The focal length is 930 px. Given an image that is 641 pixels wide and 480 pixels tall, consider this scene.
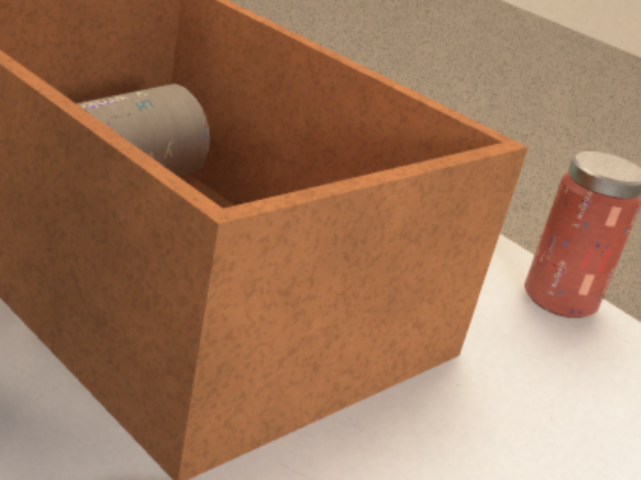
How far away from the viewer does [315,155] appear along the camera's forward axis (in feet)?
2.45

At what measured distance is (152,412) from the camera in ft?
1.73

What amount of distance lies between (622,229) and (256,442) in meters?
0.35

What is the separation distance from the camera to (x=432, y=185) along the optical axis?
22.08 inches

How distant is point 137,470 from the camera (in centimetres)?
52.7

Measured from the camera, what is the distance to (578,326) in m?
0.77

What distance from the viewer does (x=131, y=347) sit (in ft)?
1.74

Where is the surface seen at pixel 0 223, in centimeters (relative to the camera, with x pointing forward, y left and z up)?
(62.1, 21.7, 1.1)

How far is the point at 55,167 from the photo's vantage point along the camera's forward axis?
1.803 ft

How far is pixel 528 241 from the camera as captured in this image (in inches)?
113.88

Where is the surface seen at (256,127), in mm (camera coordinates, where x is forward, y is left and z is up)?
(793, 54, 96)

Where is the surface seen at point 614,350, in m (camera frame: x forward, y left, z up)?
(0.749, -0.232, -0.088)

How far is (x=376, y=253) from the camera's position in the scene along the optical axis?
554 millimetres

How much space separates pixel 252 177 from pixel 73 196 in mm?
284

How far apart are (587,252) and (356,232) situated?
28.7 centimetres
